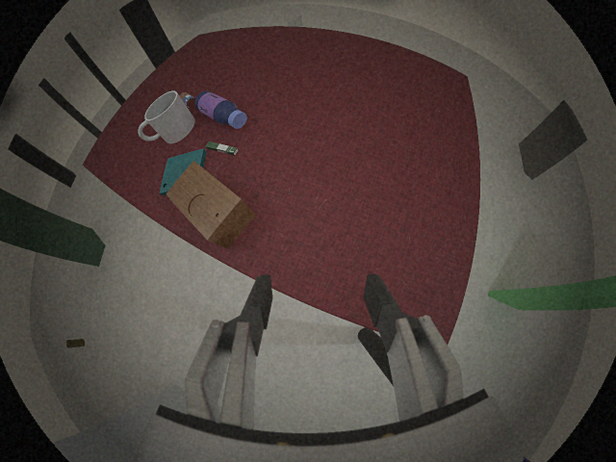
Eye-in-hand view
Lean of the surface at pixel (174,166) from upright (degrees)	90
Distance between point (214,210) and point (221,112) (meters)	0.190
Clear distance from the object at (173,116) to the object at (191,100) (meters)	0.017
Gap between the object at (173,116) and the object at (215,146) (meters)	0.074
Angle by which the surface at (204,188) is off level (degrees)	0
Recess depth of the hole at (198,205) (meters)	0.003
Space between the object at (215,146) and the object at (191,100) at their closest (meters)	0.146
